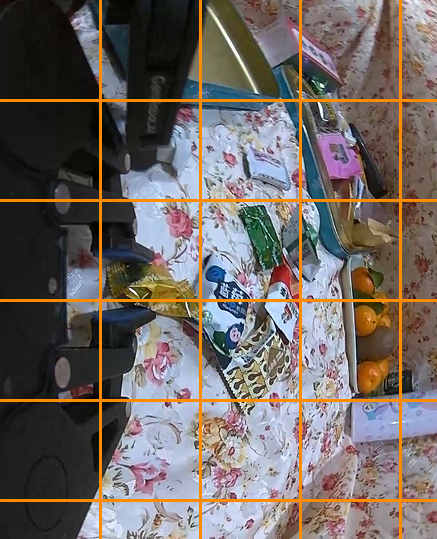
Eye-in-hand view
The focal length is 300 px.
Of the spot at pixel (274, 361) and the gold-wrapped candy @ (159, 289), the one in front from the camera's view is the gold-wrapped candy @ (159, 289).
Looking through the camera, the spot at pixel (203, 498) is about 6.4 inches away.
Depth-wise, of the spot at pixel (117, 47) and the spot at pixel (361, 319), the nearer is the spot at pixel (117, 47).
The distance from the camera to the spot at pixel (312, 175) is 13.6 inches.
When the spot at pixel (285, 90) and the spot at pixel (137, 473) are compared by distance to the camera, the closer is the spot at pixel (137, 473).
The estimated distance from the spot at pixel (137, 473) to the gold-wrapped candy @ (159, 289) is 4.4 inches.
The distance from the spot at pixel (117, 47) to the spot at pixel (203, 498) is 13.5 inches.
